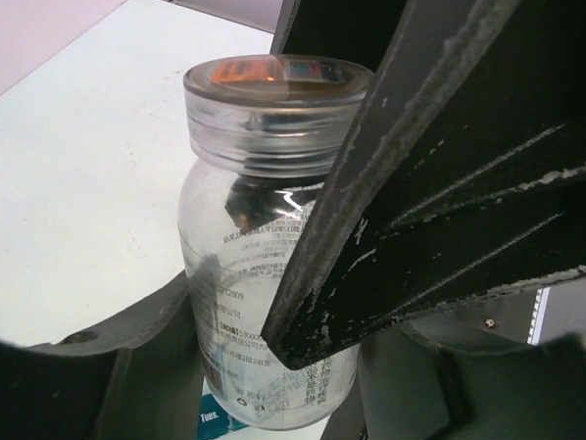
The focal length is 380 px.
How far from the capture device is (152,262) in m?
0.48

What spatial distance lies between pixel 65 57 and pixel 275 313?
0.80 metres

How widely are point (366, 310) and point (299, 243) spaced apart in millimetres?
21

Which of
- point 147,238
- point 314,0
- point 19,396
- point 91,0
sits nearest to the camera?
point 19,396

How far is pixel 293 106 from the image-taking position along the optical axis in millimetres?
72

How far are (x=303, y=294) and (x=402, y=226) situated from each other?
0.93 inches

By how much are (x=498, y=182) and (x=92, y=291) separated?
48.9 centimetres

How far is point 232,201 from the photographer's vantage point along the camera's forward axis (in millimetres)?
83

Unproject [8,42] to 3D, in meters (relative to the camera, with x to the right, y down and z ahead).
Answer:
(-0.459, -0.286, 0.606)

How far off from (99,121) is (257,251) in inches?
24.92

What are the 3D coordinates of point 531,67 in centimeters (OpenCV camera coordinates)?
(3.6, -2.3, 5.8)

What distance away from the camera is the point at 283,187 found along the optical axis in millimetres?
81

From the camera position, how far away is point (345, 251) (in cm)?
7.4

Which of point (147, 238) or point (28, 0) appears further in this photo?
point (28, 0)

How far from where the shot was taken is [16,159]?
0.57m

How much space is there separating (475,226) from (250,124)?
4.8 cm

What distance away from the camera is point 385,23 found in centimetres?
11.2

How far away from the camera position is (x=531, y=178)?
0.07 meters

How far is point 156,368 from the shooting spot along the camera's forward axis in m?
0.08

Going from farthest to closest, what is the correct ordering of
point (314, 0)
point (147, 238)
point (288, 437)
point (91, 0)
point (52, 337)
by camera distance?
point (91, 0)
point (147, 238)
point (52, 337)
point (288, 437)
point (314, 0)

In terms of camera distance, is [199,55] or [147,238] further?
[199,55]

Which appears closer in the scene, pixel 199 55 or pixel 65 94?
pixel 65 94

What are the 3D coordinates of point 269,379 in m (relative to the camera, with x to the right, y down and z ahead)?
(-0.006, 0.044, 0.106)
